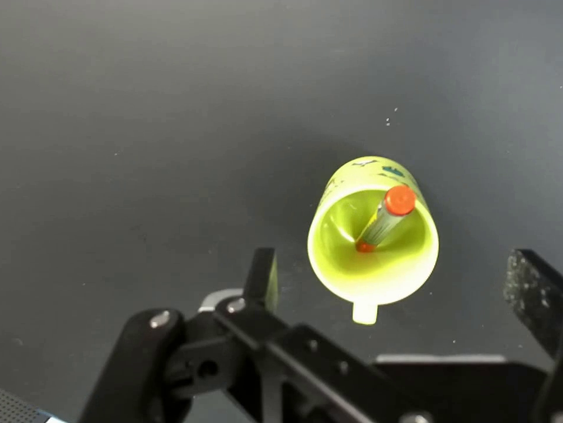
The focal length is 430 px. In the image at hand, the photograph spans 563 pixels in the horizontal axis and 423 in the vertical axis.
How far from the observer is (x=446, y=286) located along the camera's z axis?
390mm

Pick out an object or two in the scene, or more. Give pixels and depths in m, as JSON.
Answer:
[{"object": "yellow mug", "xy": [382, 282], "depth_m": 0.308}]

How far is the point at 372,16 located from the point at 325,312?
0.269 metres

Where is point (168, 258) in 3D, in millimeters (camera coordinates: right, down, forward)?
(-111, 47, 434)

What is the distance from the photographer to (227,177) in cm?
39.2

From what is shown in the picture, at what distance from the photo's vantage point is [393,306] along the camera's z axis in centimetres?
40.8

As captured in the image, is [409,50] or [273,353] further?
[409,50]

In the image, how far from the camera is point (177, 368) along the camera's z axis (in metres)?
0.107

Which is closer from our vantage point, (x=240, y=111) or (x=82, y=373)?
(x=240, y=111)

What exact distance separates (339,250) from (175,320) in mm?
258

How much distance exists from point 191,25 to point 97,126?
0.126 meters

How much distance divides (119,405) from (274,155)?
1.007 feet

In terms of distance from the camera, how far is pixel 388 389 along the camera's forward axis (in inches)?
2.94

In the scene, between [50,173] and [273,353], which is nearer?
[273,353]

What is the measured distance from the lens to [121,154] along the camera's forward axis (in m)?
0.405

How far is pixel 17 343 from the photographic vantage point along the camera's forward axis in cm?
51.1

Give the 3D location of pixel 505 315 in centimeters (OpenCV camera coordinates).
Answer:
(21.1, 9.8, 39.0)

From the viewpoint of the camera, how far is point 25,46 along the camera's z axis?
0.387 metres
